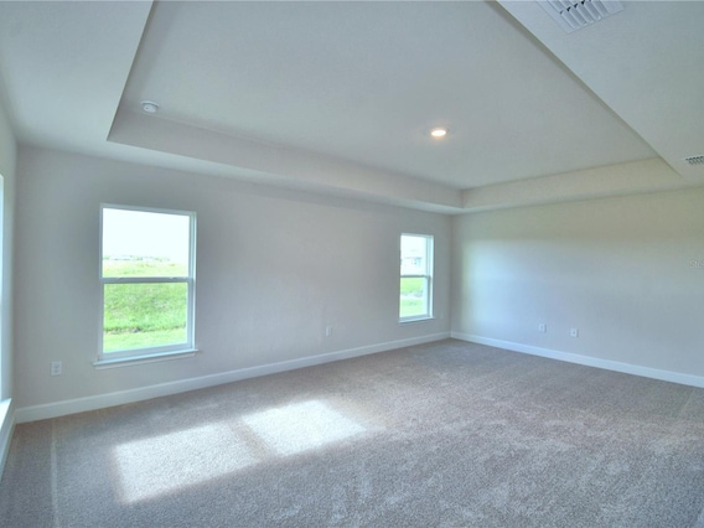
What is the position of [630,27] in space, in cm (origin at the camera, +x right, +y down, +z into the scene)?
(119, -101, 161)

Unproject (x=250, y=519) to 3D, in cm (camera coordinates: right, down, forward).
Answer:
(-54, 135, 190)

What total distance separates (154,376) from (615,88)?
4.27m

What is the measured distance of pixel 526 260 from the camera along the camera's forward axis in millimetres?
5693

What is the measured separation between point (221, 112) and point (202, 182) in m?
1.12

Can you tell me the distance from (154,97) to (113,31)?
1138mm

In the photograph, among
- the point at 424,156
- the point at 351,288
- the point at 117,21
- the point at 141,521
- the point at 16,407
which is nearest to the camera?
the point at 117,21

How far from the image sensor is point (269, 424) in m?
3.02

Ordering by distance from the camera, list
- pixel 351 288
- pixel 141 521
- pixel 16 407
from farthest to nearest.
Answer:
1. pixel 351 288
2. pixel 16 407
3. pixel 141 521

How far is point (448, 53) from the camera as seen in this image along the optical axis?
6.78 ft

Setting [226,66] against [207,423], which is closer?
[226,66]

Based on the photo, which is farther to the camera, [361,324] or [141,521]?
[361,324]

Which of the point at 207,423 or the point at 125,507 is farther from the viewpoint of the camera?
the point at 207,423

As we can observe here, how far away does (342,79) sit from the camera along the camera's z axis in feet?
7.74

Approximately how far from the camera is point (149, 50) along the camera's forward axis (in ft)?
6.60

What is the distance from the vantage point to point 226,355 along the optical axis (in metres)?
4.00

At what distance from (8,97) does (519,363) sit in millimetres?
5776

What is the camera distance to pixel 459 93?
2559mm

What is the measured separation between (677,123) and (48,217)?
4914mm

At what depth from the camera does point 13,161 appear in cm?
264

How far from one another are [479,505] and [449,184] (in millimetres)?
4243

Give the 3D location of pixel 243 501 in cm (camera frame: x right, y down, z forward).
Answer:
(-62, 135, 205)

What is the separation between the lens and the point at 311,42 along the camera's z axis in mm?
1955
